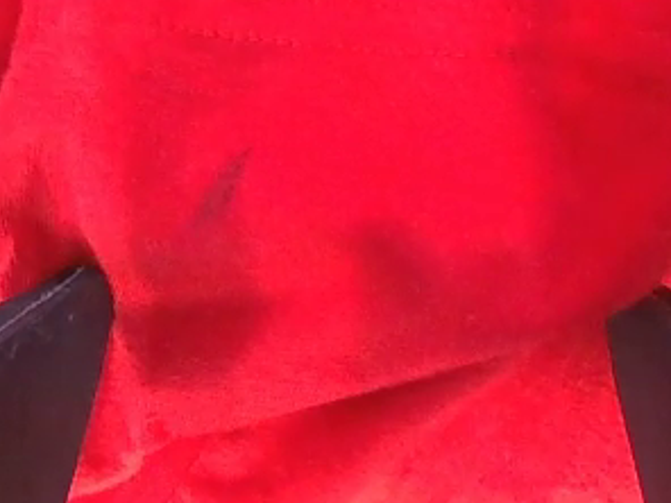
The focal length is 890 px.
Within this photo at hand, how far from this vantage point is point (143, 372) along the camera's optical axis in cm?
14.5

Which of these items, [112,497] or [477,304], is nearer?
[477,304]

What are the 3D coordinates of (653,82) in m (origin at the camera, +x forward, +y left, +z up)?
(0.124, -0.046, 0.024)

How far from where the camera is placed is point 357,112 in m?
0.130

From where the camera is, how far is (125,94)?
0.426 feet

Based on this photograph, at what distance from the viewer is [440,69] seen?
128mm

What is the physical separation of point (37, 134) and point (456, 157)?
6.3 centimetres

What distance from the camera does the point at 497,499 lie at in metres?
0.153

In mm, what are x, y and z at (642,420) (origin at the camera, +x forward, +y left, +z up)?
(131, -45, -25)

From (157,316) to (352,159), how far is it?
0.040m

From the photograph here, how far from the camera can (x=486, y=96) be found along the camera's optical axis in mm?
129

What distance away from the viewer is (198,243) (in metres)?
0.136

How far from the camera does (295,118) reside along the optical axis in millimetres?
131

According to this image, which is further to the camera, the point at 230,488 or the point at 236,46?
the point at 230,488

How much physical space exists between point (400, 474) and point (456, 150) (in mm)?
58

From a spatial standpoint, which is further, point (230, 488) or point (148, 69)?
point (230, 488)

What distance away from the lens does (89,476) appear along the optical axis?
154 mm

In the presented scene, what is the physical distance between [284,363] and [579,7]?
69mm

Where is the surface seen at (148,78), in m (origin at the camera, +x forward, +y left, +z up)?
(0.129, 0.027, 0.025)

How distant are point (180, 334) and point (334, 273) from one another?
0.089 feet

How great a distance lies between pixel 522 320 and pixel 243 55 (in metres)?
0.058
